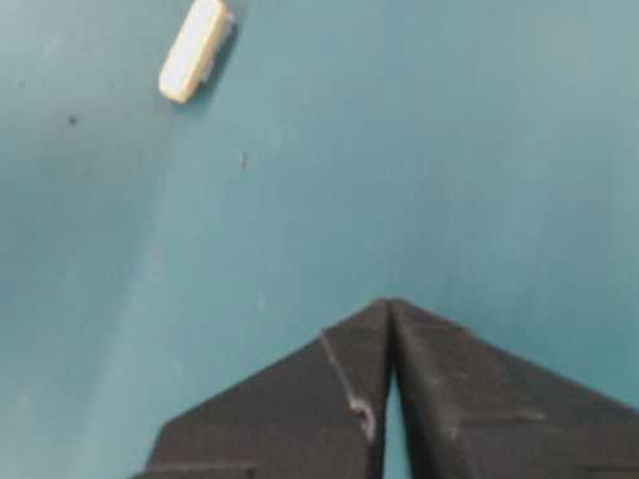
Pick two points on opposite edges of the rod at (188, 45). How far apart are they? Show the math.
Actual span ≈ 1.0 cm
Opposite edges: (174, 38), (215, 59)
Span in pixels = √((215 − 174)² + (59 − 38)²) = 46 px
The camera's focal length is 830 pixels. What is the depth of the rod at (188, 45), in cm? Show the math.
Distance from the camera = focal length × actual span ÷ span in pixels = 830 × 1.0 ÷ 46 = 18.0 cm
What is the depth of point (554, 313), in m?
0.191
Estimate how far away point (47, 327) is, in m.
0.186
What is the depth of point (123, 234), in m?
0.190
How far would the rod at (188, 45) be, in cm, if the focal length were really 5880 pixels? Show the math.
Distance from the camera = focal length × actual span ÷ span in pixels = 5880 × 1.0 ÷ 46 = 127.8 cm
